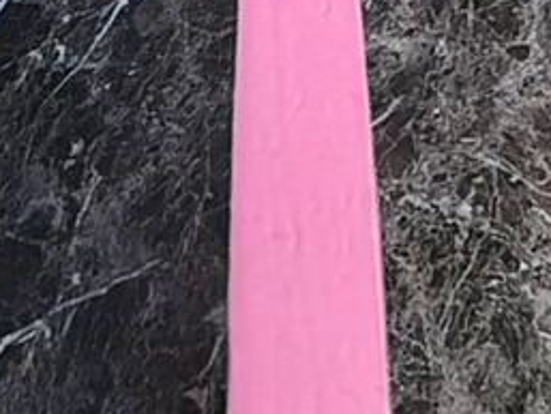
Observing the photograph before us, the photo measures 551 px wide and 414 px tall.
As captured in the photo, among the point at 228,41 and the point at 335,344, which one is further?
the point at 228,41

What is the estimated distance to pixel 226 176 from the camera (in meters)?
0.500

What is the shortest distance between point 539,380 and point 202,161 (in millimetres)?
266

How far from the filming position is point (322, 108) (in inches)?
4.15

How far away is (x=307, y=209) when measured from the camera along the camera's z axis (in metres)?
0.098

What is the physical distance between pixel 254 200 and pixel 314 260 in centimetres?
1.2

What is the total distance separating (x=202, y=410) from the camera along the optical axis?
0.428 meters

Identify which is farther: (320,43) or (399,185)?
(399,185)

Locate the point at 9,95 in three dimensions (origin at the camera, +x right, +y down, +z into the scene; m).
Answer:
(-0.223, -0.096, 0.589)

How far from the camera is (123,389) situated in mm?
445

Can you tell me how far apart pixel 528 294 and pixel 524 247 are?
0.031m

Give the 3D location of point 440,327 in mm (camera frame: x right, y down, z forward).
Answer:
(97, 69, 418)

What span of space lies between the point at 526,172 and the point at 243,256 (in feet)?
1.291

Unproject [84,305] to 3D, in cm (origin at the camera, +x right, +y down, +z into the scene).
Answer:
(-12.8, 6.5, 47.9)

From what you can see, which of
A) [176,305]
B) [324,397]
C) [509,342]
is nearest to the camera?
[324,397]

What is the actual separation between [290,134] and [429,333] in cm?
33.7

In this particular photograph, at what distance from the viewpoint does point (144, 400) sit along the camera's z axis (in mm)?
439

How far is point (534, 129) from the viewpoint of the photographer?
1.524 feet

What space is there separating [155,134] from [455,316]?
0.827 feet

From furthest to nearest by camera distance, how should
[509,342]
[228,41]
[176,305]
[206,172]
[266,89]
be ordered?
[228,41] > [206,172] > [176,305] > [509,342] > [266,89]

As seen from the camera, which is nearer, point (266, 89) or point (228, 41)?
point (266, 89)

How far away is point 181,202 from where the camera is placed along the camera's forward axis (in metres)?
0.499

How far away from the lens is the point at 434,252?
1.447ft
